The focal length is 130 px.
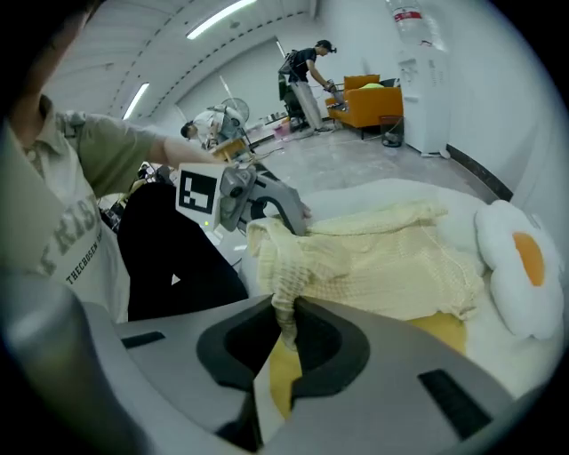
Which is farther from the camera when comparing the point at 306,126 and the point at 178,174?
the point at 306,126

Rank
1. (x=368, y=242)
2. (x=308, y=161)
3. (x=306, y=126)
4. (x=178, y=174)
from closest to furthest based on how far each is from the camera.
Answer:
1. (x=178, y=174)
2. (x=368, y=242)
3. (x=308, y=161)
4. (x=306, y=126)

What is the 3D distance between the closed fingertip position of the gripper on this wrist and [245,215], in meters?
0.12

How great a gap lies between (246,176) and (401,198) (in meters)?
0.35

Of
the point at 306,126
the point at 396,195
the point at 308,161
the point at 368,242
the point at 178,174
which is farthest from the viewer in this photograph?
the point at 306,126

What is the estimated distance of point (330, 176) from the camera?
3.063ft

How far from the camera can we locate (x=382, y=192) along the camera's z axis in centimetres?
30.2

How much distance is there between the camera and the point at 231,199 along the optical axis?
0.553 ft

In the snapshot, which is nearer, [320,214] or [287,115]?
[320,214]

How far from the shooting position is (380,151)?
932mm

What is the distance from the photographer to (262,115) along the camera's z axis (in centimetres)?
285.8

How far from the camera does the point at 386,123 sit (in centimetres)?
91.7

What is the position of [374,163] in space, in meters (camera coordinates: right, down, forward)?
(0.658, -0.486, 0.845)

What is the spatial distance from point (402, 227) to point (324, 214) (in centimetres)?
17.5

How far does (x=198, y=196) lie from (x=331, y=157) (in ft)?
4.22

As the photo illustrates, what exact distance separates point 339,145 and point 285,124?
202.2 cm

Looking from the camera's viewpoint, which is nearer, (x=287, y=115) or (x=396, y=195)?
(x=396, y=195)

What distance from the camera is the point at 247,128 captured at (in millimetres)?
3069

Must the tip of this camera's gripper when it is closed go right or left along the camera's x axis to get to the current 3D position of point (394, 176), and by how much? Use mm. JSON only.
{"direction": "right", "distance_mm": 688}

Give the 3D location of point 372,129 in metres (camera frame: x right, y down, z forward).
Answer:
(1.067, -1.248, 1.287)

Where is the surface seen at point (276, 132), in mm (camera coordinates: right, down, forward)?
(-245, -2172, 2658)

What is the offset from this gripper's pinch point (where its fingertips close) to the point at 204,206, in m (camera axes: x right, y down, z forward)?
(-0.101, -0.082, 0.051)

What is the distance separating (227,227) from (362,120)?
1.63 metres

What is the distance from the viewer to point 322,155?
48.64 inches

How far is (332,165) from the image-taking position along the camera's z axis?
103.0 cm

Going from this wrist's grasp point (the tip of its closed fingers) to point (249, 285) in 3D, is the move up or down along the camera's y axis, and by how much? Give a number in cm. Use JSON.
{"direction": "down", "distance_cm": 8.3}

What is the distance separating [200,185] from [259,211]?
9.0 cm
